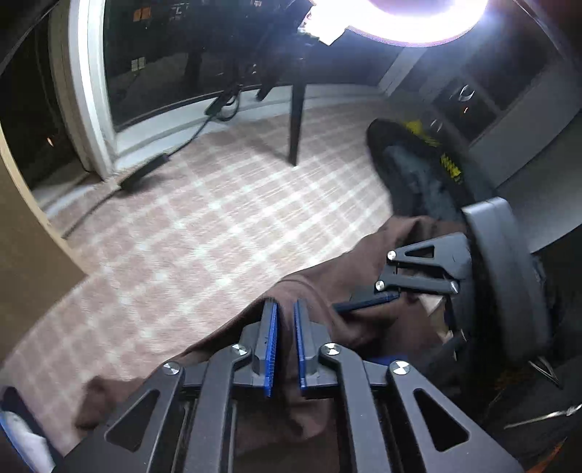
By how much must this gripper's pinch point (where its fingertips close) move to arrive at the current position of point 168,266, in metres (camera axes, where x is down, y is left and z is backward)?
(-0.013, 0.116, -0.066)

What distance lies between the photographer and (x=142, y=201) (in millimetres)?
211

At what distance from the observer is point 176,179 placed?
23.6 centimetres

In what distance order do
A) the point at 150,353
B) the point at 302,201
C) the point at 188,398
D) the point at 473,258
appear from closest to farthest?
the point at 188,398
the point at 473,258
the point at 150,353
the point at 302,201

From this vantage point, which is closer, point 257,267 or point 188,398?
point 188,398

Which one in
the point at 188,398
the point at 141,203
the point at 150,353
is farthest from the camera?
the point at 141,203

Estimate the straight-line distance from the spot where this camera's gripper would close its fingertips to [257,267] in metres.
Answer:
0.10

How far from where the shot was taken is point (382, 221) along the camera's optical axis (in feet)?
1.06

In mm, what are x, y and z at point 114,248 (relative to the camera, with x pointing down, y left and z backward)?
(4, 180, -181)

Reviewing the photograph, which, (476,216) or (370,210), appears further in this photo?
(370,210)

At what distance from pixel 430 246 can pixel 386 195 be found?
0.22 meters

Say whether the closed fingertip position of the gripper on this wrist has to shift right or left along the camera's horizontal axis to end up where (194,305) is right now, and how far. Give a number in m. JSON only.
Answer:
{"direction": "left", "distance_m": 0.086}

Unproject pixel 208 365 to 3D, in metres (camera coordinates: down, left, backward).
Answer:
(0.043, 0.028, -0.068)

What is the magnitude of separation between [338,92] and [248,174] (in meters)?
0.39

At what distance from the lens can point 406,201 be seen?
1.104 feet

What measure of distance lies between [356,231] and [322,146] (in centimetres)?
16.2

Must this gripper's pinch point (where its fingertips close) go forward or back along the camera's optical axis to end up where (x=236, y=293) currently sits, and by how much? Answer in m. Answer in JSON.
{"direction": "forward", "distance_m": 0.078}

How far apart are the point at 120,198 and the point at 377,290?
28.1 cm

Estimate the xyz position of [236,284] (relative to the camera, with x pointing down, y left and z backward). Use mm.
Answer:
(39, 50, -213)

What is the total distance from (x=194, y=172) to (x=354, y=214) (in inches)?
8.79

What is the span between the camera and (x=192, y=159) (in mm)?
254

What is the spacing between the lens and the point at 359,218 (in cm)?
30.6

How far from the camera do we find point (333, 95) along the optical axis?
0.45m

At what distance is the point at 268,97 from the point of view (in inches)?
13.66

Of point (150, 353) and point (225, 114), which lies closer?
point (150, 353)

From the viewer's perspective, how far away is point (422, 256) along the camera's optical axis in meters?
0.16

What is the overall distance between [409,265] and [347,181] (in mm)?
207
